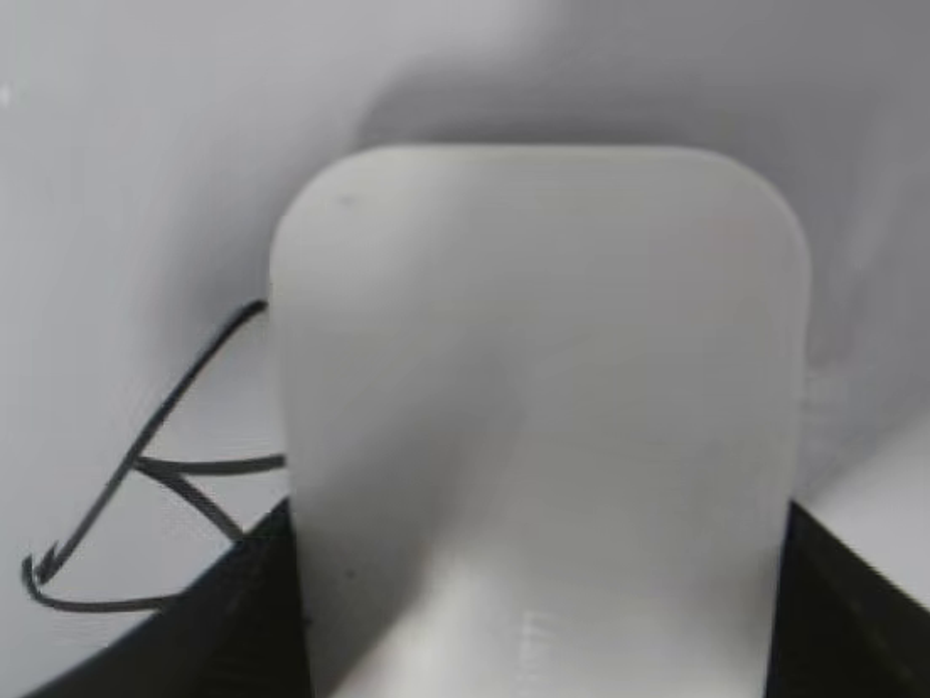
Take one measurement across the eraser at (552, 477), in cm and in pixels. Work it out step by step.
True size: about 6.2 cm
Endpoints: (290, 477), (792, 477)
Apparent size = 792 - 290 = 502 px
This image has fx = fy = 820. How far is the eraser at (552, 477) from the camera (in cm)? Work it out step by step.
Depth = focal length * true size / apparent size = 820 * 6.2 / 502 = 10.1 cm
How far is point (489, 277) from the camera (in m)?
0.096
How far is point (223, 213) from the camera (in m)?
0.128
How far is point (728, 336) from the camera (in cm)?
9.7
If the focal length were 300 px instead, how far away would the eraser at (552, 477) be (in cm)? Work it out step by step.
Depth = focal length * true size / apparent size = 300 * 6.2 / 502 = 3.7 cm
